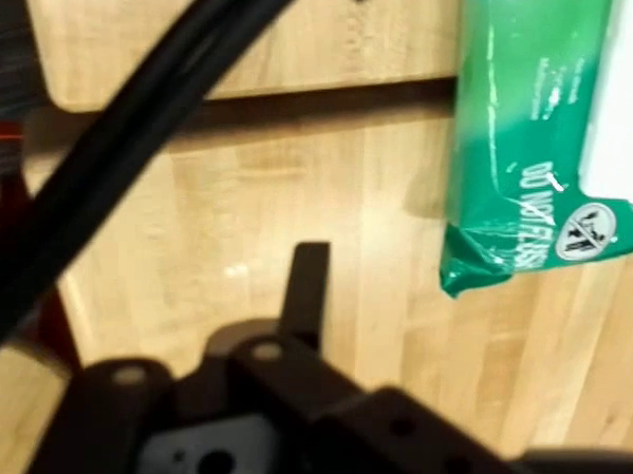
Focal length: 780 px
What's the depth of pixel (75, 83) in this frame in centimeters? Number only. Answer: 28.0
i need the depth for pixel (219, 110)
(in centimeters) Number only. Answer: 31.0
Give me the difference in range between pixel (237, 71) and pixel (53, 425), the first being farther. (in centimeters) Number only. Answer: 18.3
